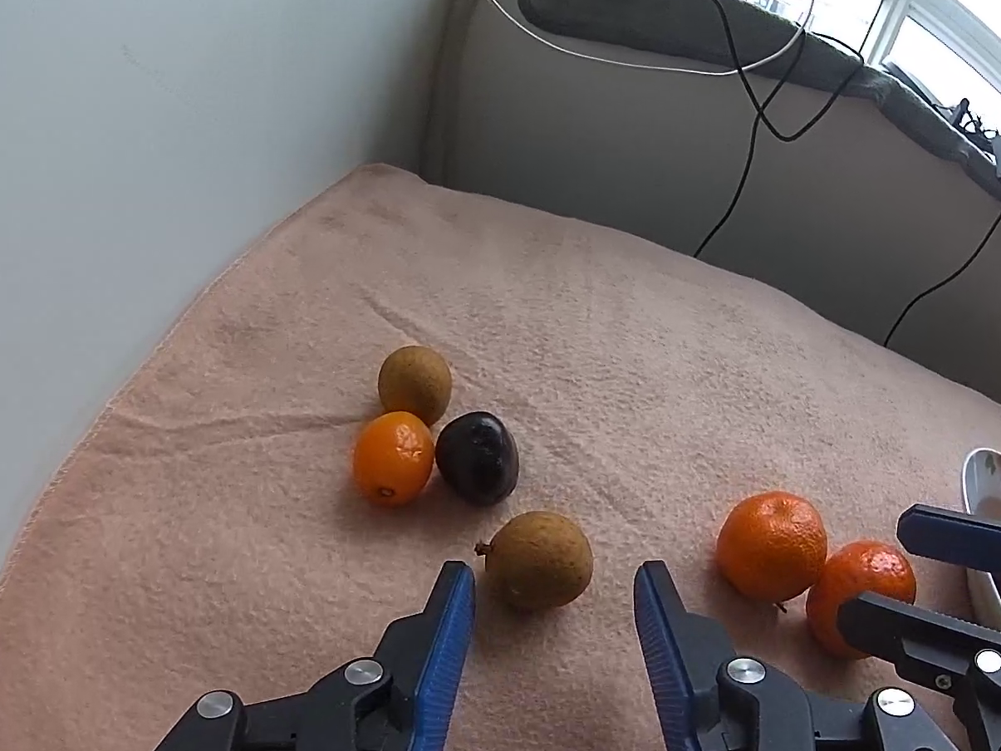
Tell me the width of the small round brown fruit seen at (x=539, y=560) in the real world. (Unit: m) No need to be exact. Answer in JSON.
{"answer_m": 0.03}
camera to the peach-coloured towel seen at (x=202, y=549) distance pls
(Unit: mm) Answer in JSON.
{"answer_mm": 114}
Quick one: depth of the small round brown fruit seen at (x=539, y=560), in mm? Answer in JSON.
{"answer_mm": 120}
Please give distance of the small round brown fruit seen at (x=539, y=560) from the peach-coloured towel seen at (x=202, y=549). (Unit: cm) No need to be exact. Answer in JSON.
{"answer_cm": 9}
